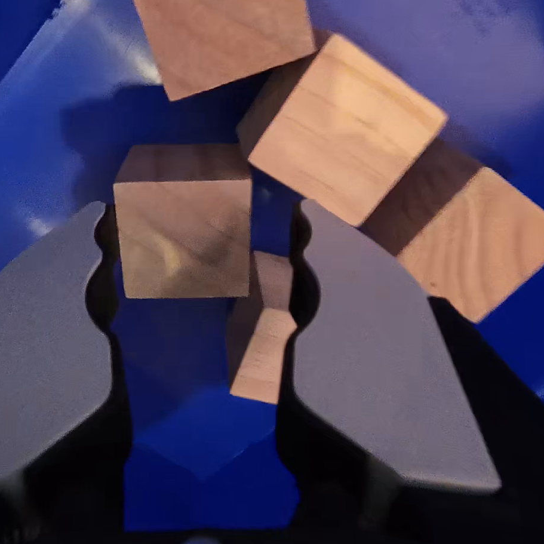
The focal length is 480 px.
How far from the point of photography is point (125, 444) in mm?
77

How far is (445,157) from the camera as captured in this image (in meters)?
0.15

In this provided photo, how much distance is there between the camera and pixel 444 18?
154mm

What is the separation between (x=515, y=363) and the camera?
18.0 cm

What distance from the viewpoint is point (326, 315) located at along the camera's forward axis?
92mm

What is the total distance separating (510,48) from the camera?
0.16 metres

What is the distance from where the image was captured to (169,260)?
140 mm

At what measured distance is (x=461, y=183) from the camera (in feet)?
0.47
